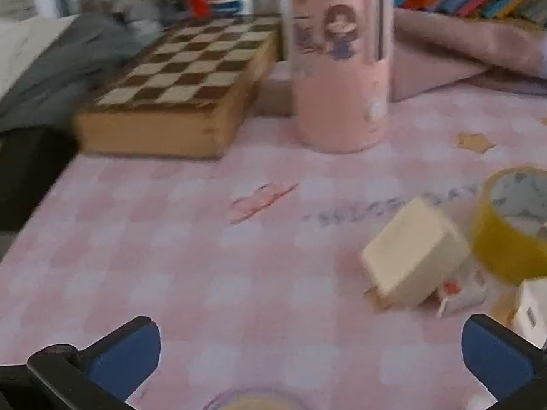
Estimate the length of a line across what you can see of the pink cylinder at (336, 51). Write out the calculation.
True size ≈ 7.9 cm
Edge pixels: (293, 51), (390, 52)
Size in the image = √((390 − 293)² + (52 − 51)²) = 97 px
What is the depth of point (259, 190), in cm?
37.6
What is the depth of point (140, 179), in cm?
39.3
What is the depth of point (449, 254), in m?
0.260
